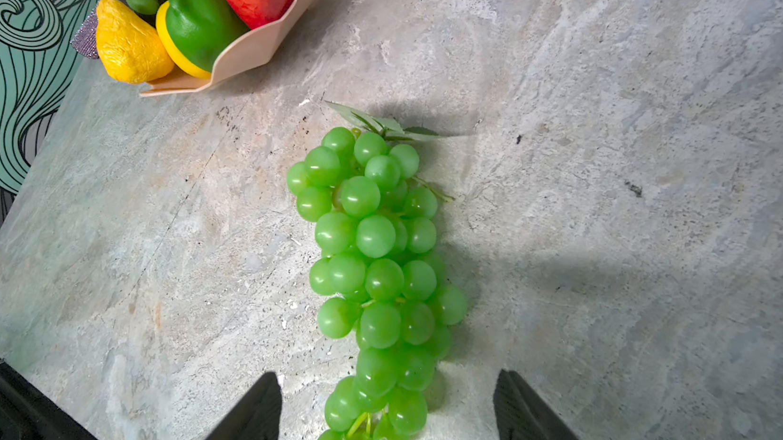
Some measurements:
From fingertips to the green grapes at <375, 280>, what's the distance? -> Approx. 50 millimeters
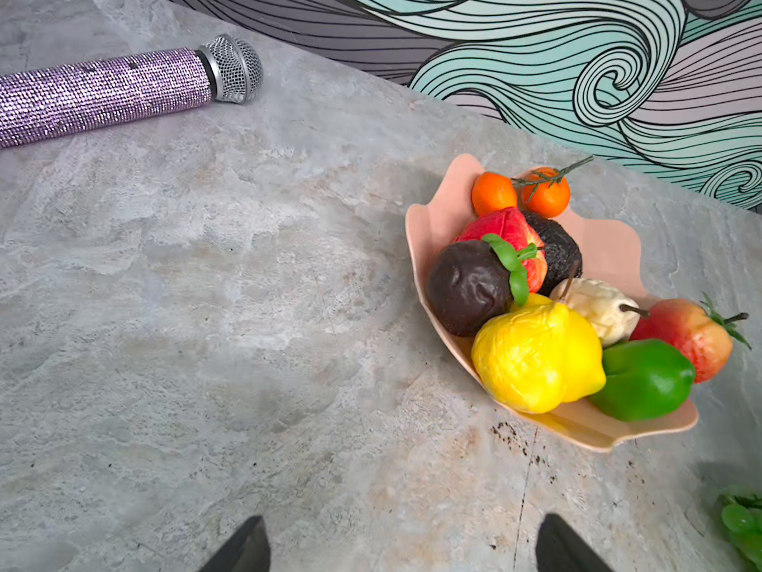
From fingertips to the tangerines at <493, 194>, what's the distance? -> Approx. 268 millimeters
